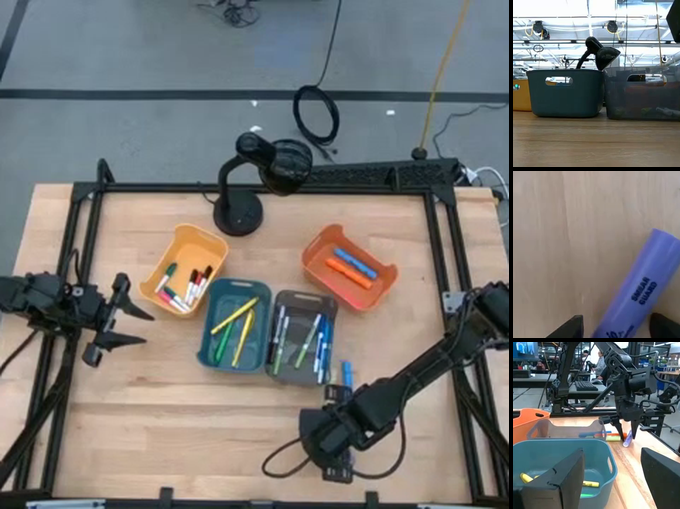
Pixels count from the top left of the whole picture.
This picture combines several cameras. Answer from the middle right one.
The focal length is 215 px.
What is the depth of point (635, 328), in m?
0.10
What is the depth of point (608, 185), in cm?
9.9
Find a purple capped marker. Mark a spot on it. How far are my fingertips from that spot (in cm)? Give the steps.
Where the fingertips would meet: pixel (615, 322), depth ≈ 10.9 cm
Purple capped marker: pixel (630, 321), depth ≈ 9.5 cm
Forward = object depth - fingertip depth = 9.5 - 10.9 = -1.4 cm
Right of the fingertips ≈ 0.5 cm
Down from the fingertips ≈ -0.3 cm
Straight-line distance = √(forward² + right² + down²) = √((-1.4)² + 0.5² + (-0.3)²) = 1.5 cm
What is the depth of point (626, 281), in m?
0.10
